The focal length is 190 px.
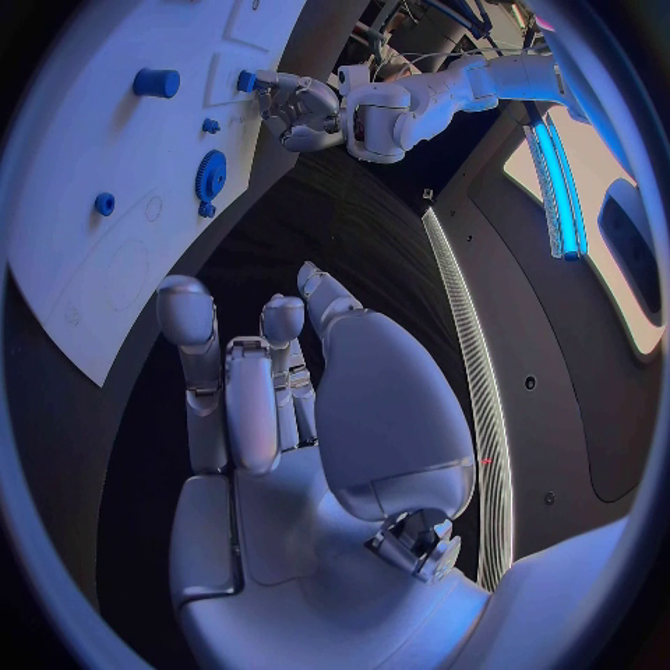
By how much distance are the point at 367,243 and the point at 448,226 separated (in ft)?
5.326

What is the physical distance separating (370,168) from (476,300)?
7.447ft

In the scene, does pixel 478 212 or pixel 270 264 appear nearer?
pixel 270 264

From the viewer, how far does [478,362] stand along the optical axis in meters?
1.179

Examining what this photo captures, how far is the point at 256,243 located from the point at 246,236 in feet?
0.190

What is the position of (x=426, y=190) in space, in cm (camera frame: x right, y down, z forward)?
(160.1, -191.2, 252.7)

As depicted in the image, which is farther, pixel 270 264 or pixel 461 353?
pixel 461 353

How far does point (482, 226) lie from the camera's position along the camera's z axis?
4.904 ft

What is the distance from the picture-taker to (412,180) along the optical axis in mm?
2486

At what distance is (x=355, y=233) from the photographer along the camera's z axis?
4.226 ft

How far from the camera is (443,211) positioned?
89.14 inches

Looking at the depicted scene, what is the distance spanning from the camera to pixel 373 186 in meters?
2.128

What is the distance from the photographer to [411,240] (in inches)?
73.10

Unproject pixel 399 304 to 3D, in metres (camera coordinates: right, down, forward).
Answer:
(0.454, -0.153, 1.163)

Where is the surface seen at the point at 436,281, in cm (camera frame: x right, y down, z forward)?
(108.9, -43.7, 171.6)

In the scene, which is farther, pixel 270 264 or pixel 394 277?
pixel 394 277

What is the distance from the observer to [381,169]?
2.474 meters

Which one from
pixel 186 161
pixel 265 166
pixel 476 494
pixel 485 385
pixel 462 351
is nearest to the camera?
pixel 186 161

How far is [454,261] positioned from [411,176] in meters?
1.535

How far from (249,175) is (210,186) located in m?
0.166

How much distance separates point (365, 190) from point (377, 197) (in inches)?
7.65

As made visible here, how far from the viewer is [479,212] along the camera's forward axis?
1.562 meters

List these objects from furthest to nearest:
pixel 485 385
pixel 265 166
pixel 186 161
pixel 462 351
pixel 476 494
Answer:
pixel 462 351 → pixel 485 385 → pixel 476 494 → pixel 265 166 → pixel 186 161
